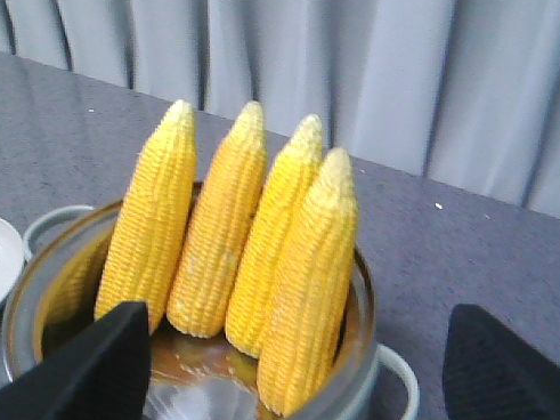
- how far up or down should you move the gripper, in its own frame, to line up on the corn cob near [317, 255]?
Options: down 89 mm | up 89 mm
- down 89 mm
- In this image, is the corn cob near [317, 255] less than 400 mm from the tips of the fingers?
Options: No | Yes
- Yes
